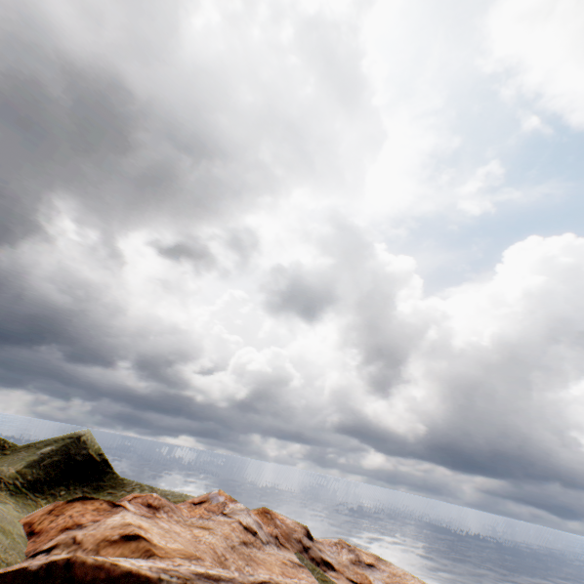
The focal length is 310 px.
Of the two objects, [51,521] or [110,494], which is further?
[110,494]

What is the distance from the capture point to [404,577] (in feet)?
97.9

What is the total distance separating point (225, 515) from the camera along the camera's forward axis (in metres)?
19.7

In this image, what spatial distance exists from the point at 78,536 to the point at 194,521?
26.0 feet

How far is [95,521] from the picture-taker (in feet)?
43.8

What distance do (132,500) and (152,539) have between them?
593 cm

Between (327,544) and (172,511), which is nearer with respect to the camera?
(172,511)

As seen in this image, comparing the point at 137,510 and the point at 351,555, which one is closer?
the point at 137,510

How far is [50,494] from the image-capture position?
23.1 metres

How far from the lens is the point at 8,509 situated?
50.9 feet

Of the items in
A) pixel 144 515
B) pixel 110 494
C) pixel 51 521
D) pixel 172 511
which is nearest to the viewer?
pixel 51 521

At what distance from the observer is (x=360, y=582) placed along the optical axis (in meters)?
25.9

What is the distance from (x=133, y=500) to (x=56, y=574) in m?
7.65

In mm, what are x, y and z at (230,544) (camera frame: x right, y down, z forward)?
(-3207, 13486, 16549)

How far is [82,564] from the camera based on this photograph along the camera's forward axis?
948 cm

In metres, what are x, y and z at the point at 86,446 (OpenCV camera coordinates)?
(-18.13, 13.80, 28.01)

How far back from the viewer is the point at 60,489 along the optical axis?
78.1 ft

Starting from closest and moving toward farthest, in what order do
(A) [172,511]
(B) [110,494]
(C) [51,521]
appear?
1. (C) [51,521]
2. (A) [172,511]
3. (B) [110,494]

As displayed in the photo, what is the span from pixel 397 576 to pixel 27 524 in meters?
31.9

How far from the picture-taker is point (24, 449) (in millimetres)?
27342

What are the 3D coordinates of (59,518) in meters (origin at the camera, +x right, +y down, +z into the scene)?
(-10.01, 9.80, 13.63)

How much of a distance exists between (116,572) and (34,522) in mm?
7147

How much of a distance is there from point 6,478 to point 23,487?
1340 mm
